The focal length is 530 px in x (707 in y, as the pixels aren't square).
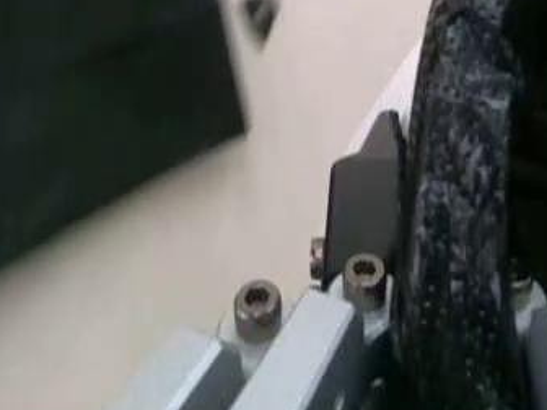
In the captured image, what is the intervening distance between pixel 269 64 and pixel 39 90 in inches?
9.67

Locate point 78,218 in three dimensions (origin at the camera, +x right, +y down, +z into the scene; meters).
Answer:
(-0.172, 0.008, 0.513)

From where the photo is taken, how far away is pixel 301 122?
657 millimetres

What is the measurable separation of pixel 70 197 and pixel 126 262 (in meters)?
0.086

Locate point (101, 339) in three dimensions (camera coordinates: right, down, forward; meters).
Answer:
(-0.166, 0.098, 0.568)

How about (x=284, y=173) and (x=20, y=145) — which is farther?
(x=284, y=173)

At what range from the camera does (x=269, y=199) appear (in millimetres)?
650

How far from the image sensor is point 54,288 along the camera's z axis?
53.5 cm

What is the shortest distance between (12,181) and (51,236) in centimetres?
5.0

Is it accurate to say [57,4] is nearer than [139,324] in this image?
Yes

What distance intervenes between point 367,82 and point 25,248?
0.425 metres

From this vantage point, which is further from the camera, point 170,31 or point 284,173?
point 284,173

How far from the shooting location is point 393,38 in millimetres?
718

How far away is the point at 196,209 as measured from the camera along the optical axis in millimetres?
599

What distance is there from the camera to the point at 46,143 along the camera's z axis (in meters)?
0.482

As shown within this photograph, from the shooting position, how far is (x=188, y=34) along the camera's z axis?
1.738 ft

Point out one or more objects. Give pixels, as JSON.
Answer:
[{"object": "bag", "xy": [459, 239]}]

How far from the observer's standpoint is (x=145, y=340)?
595mm
